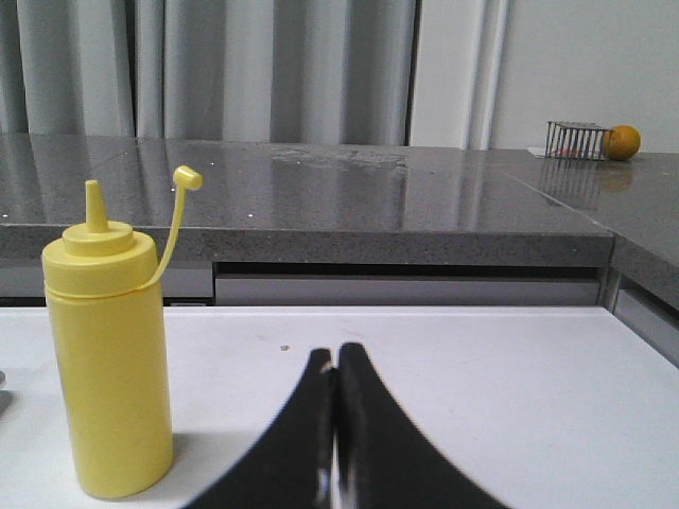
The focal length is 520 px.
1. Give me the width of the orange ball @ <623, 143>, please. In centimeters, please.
About 7.1cm
